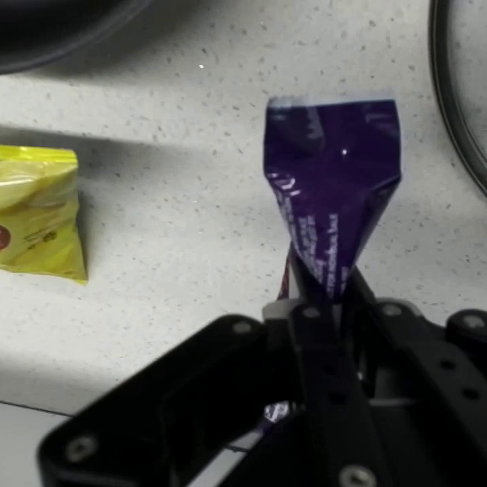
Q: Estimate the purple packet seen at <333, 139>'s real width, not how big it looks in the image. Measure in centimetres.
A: About 3.2 centimetres.
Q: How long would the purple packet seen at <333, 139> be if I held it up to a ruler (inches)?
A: About 2.3 inches.
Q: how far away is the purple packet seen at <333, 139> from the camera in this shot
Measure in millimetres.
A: About 144 millimetres.
